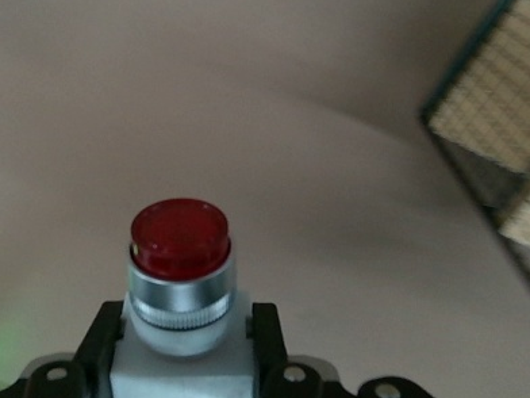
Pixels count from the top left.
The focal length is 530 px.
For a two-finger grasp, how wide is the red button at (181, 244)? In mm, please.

23 mm

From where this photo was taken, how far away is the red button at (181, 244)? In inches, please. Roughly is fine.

5 in from the camera.

